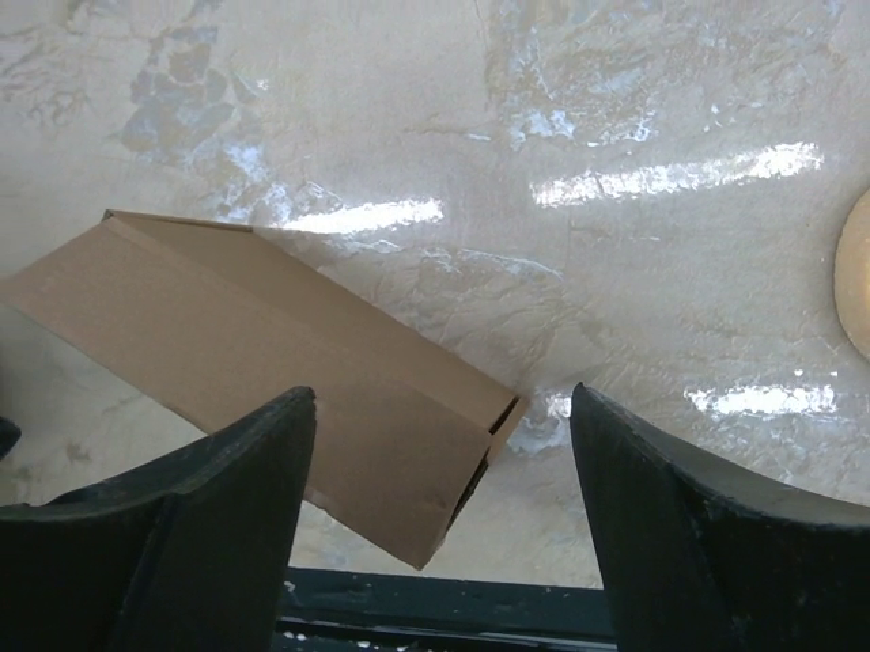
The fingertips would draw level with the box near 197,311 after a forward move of 0.043 metres.
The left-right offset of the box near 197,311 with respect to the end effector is 0.086 metres left.
